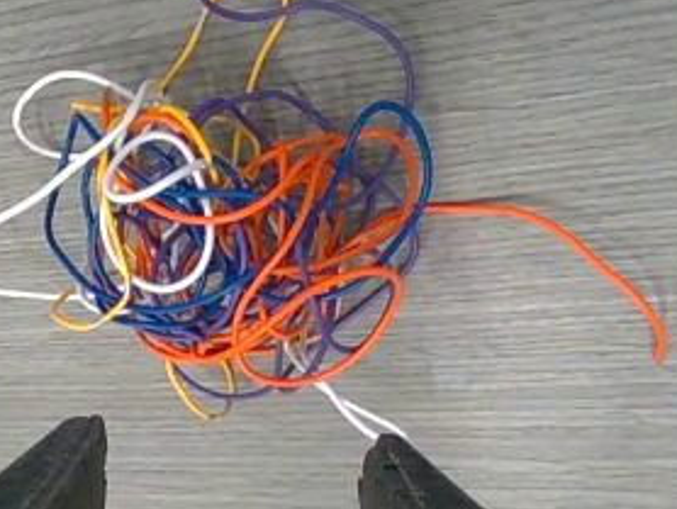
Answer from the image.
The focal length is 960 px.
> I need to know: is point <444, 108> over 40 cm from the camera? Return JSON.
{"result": false}
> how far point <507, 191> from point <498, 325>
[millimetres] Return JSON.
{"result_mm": 37}
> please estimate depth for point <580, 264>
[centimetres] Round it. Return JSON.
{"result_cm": 25}
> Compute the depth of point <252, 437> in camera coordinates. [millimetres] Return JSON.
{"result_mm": 289}
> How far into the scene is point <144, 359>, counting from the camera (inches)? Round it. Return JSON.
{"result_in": 11}
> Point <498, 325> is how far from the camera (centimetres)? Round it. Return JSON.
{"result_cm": 26}
